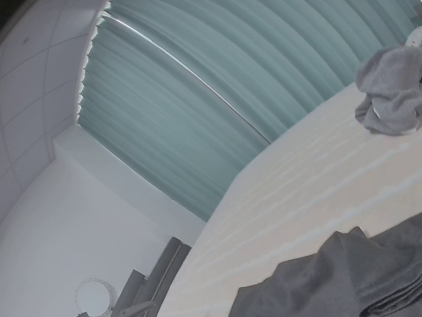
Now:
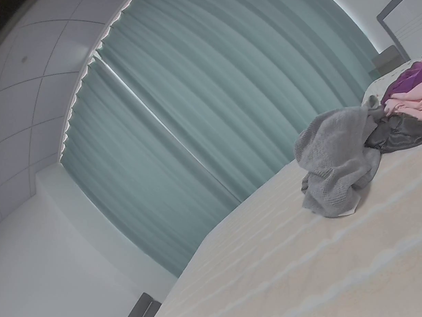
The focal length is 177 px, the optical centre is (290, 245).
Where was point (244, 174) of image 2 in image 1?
[276, 115]
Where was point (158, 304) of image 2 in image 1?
[187, 247]
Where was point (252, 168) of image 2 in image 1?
[285, 109]
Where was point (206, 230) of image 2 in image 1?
[235, 173]
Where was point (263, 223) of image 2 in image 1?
[312, 150]
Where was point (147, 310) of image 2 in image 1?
[176, 254]
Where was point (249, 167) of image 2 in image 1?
[282, 108]
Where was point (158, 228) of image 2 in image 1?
[186, 174]
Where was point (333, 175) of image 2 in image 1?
[400, 96]
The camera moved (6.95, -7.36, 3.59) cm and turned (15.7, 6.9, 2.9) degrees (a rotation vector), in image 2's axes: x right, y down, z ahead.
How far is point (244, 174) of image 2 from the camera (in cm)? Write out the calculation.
Match in image 1: (276, 115)
Lens distortion: too large to triangulate
Estimated depth ≈ 146.6 cm
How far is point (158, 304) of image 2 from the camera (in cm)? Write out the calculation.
Match in image 1: (187, 247)
Lens distortion: too large to triangulate
Estimated depth ≈ 191.4 cm
